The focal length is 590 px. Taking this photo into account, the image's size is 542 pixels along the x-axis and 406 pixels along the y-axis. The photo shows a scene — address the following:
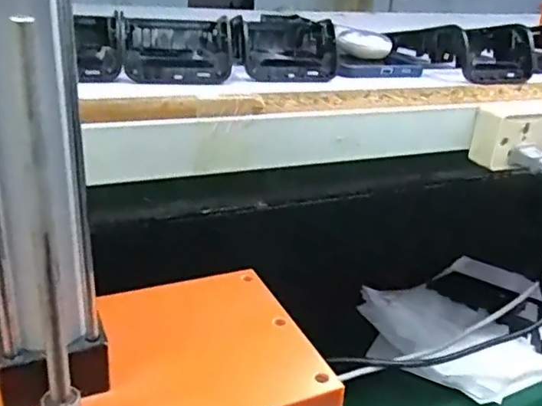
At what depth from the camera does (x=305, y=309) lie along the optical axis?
61.43 inches

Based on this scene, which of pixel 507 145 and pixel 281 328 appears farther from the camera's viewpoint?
pixel 507 145

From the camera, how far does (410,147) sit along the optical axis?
0.493 meters

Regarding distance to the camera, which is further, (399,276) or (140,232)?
(399,276)

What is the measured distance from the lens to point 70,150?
0.237 m

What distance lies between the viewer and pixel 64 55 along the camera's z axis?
0.728ft

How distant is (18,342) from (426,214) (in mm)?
1393

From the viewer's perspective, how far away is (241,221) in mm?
1448

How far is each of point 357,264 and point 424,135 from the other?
1.100m

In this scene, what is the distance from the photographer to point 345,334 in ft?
5.140

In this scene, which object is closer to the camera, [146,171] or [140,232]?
[146,171]

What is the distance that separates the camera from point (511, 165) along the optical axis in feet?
1.626

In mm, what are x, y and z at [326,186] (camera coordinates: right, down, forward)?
(142, -42, 1502)

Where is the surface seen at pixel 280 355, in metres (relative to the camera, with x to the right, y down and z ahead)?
(0.005, 0.081, 0.311)

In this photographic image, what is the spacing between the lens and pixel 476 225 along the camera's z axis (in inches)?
59.97

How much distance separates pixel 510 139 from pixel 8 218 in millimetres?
399

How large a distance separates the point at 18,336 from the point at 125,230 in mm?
1065

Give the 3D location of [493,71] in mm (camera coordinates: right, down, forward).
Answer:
(199, -118, 515)

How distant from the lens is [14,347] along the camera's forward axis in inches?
10.16

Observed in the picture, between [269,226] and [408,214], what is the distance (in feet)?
1.252

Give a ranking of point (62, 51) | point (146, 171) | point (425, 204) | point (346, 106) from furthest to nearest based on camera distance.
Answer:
point (425, 204)
point (346, 106)
point (146, 171)
point (62, 51)

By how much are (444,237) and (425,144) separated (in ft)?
3.627

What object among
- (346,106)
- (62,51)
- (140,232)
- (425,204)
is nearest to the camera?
(62,51)
